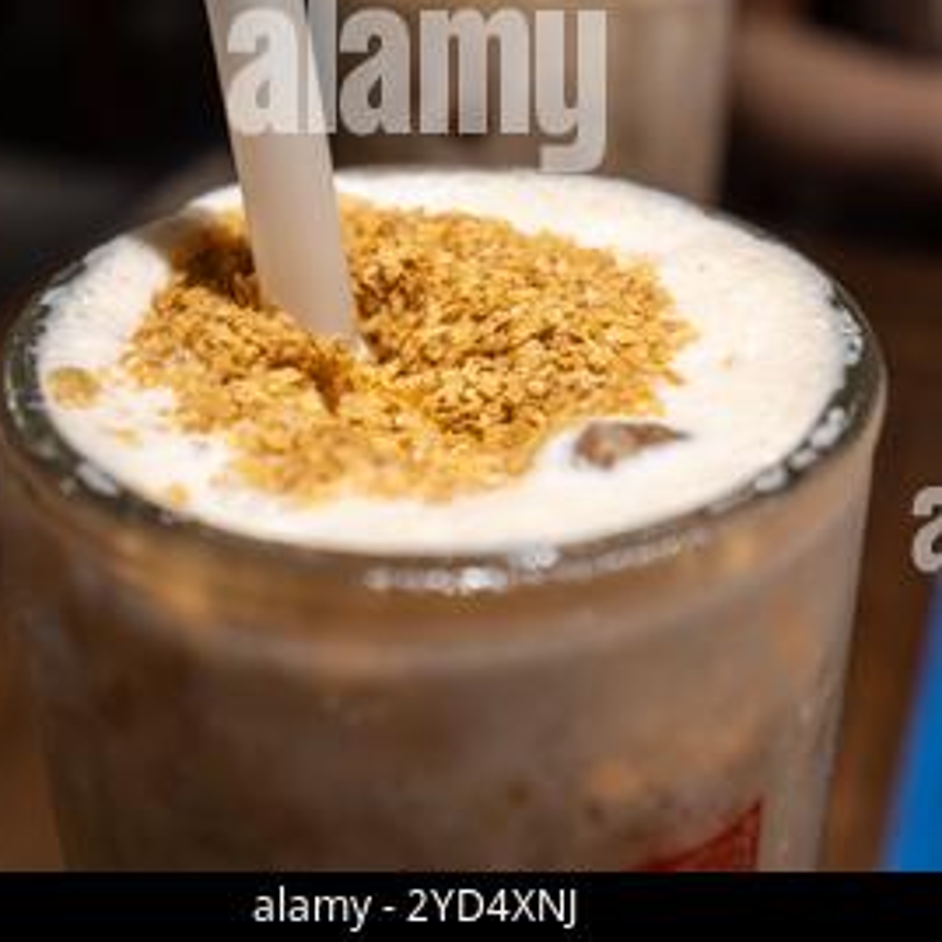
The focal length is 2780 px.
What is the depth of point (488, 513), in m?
0.29
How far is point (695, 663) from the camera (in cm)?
28.9
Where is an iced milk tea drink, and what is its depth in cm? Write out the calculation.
Position in the image: (439, 537)
Edge pixels: (12, 565), (859, 509)
Span in the image = √((859 - 12)² + (565 - 509)²) = 849 px
Real span ≈ 9.0 cm
Distance from the camera = focal length × real span / span in the image = 2780 × 9.0 / 849 = 29.5 cm
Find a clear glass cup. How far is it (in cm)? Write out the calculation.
Position in the image: (435, 677)
Edge pixels: (36, 670), (842, 677)
Span in the image = √((842 - 36)² + (677 - 670)²) = 806 px
Real span ≈ 8.3 cm
Distance from the camera = focal length × real span / span in the image = 2780 × 8.3 / 806 = 28.6 cm
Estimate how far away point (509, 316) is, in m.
0.33
